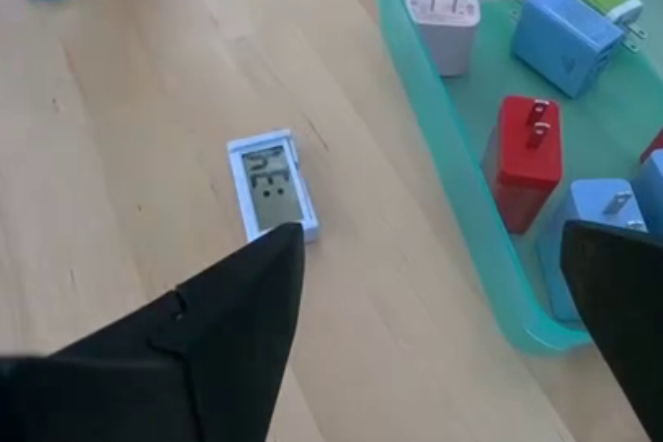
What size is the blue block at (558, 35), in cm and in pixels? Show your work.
Real size ≈ 5.9 cm
Endpoints: (523, 9), (603, 69)
Apparent size = √((603 - 523)² + (69 - 9)²) = 100 px
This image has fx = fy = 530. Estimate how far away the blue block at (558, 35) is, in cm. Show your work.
Distance = focal length × real size / apparent size = 530 × 5.9 / 100 = 31.3 cm
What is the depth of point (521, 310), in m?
0.214
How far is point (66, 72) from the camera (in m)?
0.325
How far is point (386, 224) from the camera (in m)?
0.280
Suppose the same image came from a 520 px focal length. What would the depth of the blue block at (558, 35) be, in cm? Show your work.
Distance = focal length × real size / apparent size = 520 × 5.9 / 100 = 30.7 cm
